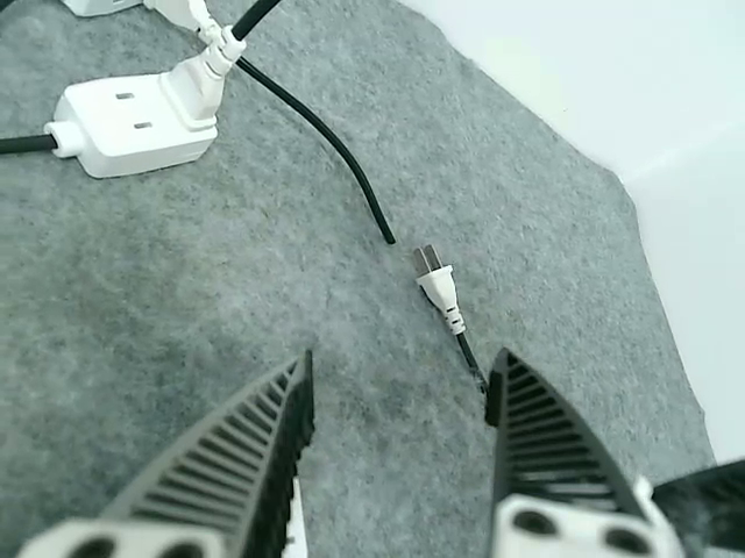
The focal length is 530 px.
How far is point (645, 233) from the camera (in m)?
0.467
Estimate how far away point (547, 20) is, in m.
0.364
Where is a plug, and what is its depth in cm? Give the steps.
Location: (435, 281)
Edges: (425, 293), (454, 287)
Apparent size = √((454 - 425)² + (293 - 287)²) = 30 px
True size ≈ 1.3 cm
Distance = focal length · true size / apparent size = 530 · 1.3 / 30 = 23.0 cm
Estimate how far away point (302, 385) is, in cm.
11.3
